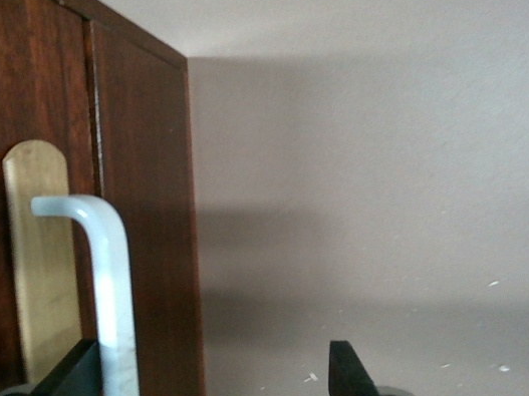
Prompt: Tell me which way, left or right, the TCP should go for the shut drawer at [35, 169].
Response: Left

